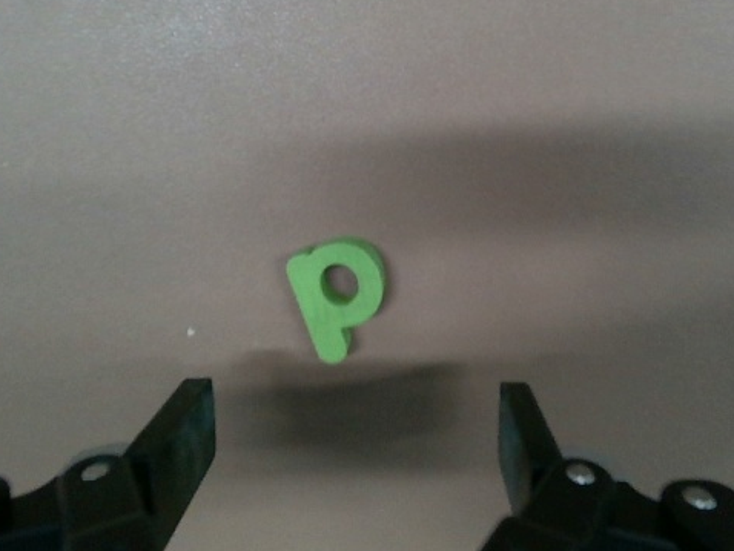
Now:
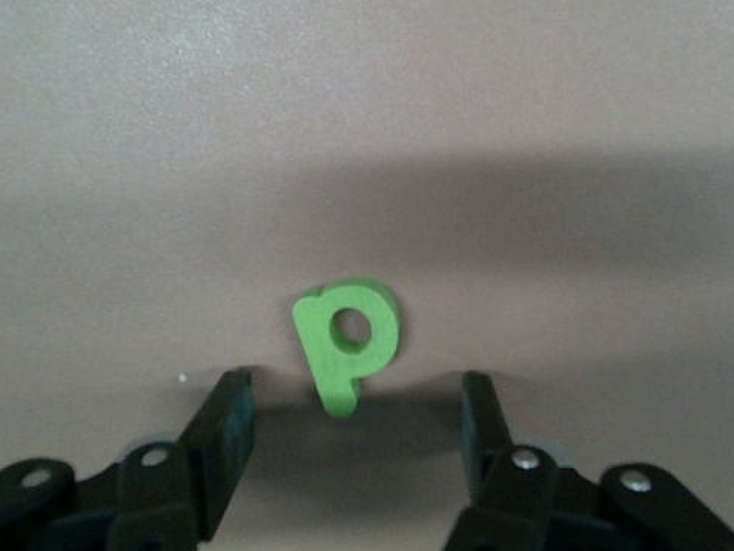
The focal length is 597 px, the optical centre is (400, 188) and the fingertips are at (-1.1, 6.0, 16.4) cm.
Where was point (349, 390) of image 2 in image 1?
[340, 338]
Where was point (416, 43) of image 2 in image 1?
[392, 19]
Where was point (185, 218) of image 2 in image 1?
[186, 187]
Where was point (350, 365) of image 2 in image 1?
[340, 316]
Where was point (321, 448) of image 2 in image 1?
[316, 395]
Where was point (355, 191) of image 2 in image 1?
[341, 157]
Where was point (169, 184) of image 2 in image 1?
[170, 157]
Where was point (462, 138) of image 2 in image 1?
[438, 107]
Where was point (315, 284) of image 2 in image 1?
[307, 244]
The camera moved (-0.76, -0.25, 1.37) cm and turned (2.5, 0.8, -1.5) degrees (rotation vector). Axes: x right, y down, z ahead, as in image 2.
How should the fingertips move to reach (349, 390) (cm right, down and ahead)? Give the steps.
In image 1: (340, 338)
Lens distortion: small
Without the rotation = (340, 338) rotated by (-2.5, -0.8, 1.5) degrees = (326, 365)
Parallax in y = 365 - 390 = -25 px
Pixels from centre = 365 - 188 = 177 px
Depth = (focal length * move down - pixels from centre * move ahead) / parallax = (597 * (-0.25) - 177 * 1.37) / (-25) = (-149.25 - 242.49) / (-25) = -391.74 / (-25) = 15.7 cm
Right of the camera = (x - centre x) * depth / focal length = (349 - 400) * 15.7 / 597 = -1.3 cm
Down from the camera = (y - centre y) * depth / focal length = (390 - 188) * 15.7 / 597 = 5.3 cm
From the fingertips = (right, down, depth) - fingertips = (-1.3, 5.3, 15.7) - (-1.1, 6.0, 16.4) = (-0.2, -0.7, -0.7) cm
Between the fingers? yes
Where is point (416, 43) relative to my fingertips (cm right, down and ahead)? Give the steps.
In image 1: (392, 19)
Lens distortion: small
Without the rotation = (392, 19) rotated by (-2.5, -0.8, 1.5) degrees = (388, 47)
Parallax in x = 388 - 416 = -28 px
Pixels from centre = 388 - 400 = -12 px
Depth = (focal length * move right - pixels from centre * move ahead) / parallax = (597 * (-0.76) - (-12) * 1.37) / (-28) = (-453.72 - (-16.44)) / (-28) = -437.28 / (-28) = 15.6 cm
Right of the camera = (x - centre x) * depth / focal length = (416 - 400) * 15.6 / 597 = 0.4 cm
Down from the camera = (y - centre y) * depth / focal length = (43 - 188) * 15.6 / 597 = -3.8 cm
From the fingertips = (right, down, depth) - fingertips = (0.4, -3.8, 15.6) - (-1.1, 6.0, 16.4) = (1.5, -9.8, -0.8) cm
Between the fingers? no
